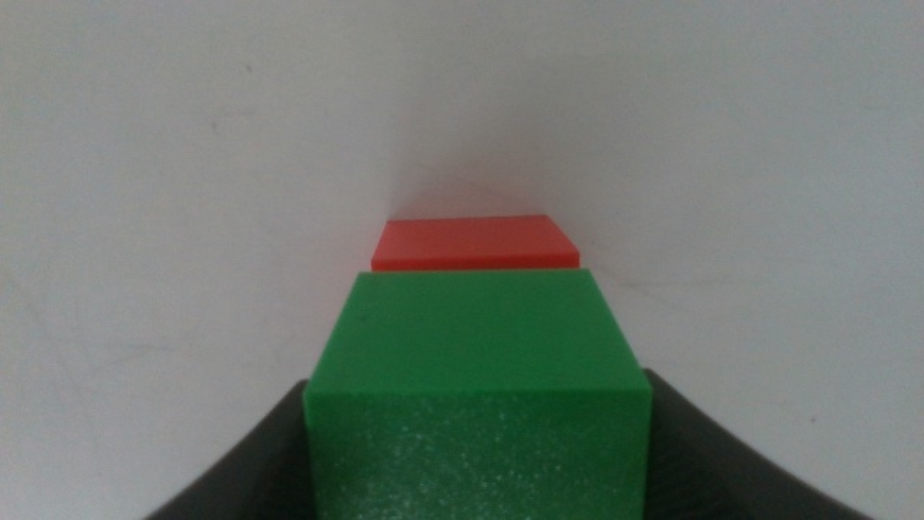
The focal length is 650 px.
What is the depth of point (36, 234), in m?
0.192
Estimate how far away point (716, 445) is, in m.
0.088
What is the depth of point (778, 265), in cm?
20.8
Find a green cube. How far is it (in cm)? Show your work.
Location: (480, 390)
Opposite edges: (305, 394), (650, 394)
Apparent size = 650 − 305 = 345 px
True size ≈ 5.3 cm
Distance = focal length × true size / apparent size = 650 × 5.3 / 345 = 10.0 cm
